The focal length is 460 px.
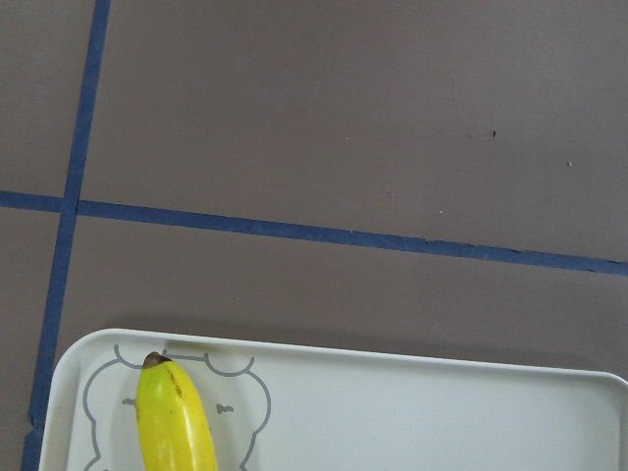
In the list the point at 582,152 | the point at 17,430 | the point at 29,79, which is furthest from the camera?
the point at 582,152

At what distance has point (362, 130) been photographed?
0.316 metres

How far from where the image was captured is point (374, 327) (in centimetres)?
30.3

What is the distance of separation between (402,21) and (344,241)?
0.541ft

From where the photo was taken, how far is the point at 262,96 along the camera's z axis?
311 mm

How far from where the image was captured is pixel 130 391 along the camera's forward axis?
0.922ft

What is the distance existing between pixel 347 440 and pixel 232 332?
10.1 centimetres

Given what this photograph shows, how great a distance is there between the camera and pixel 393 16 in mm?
326

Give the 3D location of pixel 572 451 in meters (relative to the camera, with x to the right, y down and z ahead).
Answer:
(0.174, 0.144, 0.305)

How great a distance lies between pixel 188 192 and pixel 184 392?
125 mm

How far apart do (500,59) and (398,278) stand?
0.582 ft

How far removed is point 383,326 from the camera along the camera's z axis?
30.4 cm

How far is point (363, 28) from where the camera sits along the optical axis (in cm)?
32.3

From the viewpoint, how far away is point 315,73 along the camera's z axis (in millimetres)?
316

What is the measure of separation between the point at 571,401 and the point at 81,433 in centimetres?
31.7

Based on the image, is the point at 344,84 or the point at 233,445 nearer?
the point at 233,445

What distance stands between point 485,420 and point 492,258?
108 millimetres

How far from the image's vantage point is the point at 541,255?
0.321m

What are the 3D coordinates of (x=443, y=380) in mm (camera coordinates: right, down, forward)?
(85, 94, 301)

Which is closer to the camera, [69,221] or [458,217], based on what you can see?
[69,221]

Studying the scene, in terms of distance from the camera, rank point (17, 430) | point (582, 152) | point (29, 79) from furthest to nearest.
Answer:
point (582, 152), point (29, 79), point (17, 430)

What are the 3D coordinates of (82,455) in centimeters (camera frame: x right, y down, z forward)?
(-13.9, 13.1, 27.4)
